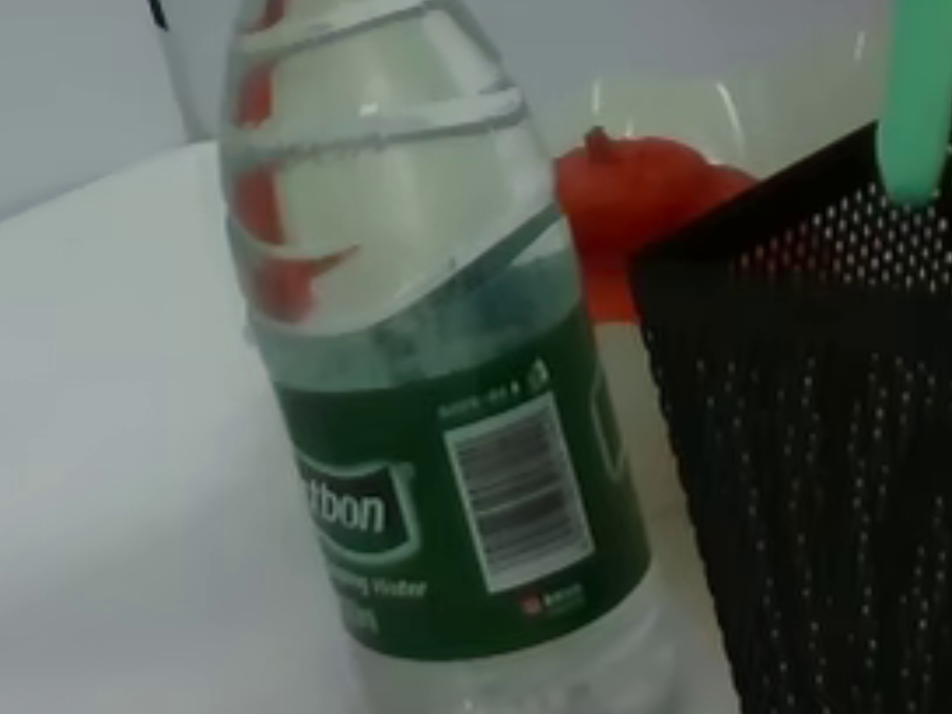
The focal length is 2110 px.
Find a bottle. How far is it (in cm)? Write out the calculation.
Location: (404, 257)
Opposite edges: (252, 337), (575, 255)
Size in pixels = √((575 - 252)² + (337 - 255)²) = 333 px
Real size ≈ 5.9 cm
Distance from the camera = focal length · real size / size in pixels = 2110 · 5.9 / 333 = 37.4 cm
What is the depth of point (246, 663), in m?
0.463
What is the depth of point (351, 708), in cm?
43.2
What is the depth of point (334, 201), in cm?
35.9
